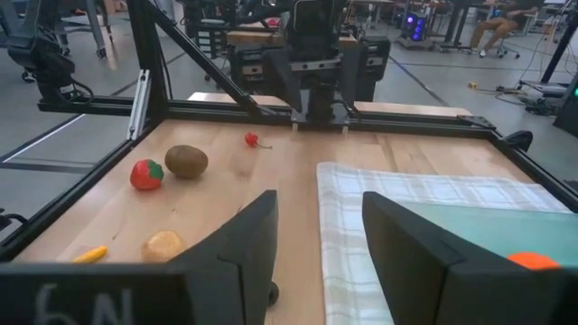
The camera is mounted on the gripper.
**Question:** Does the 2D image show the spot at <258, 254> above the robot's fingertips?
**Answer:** no

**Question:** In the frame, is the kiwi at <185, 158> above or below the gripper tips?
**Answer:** above

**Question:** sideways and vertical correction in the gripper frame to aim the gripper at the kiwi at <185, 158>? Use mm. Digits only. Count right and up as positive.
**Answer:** -166, -98

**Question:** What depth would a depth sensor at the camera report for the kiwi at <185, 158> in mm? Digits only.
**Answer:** 442

